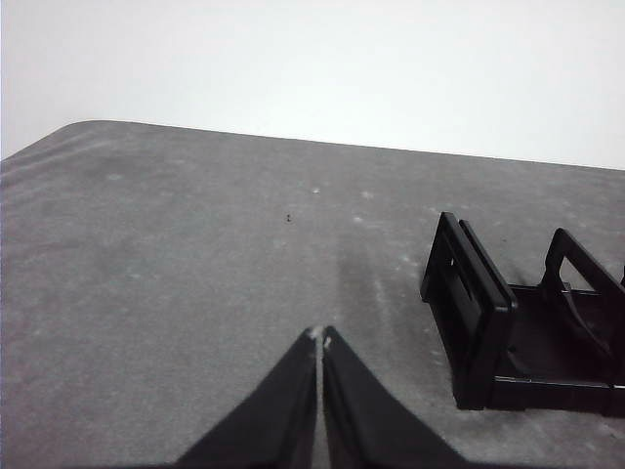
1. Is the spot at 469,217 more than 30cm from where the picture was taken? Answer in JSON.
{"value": true}
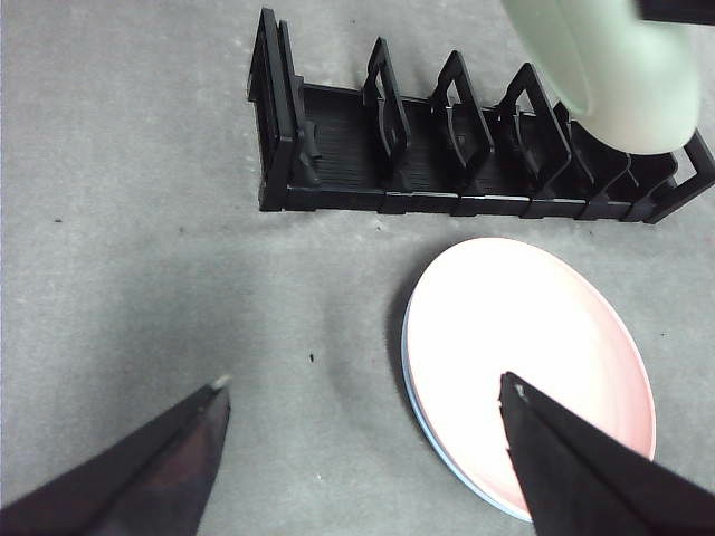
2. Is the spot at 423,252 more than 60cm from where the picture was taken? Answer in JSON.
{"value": false}
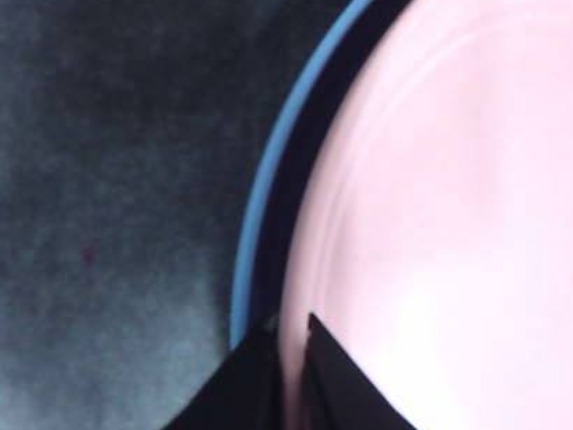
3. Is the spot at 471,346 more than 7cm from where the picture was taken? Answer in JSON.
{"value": true}
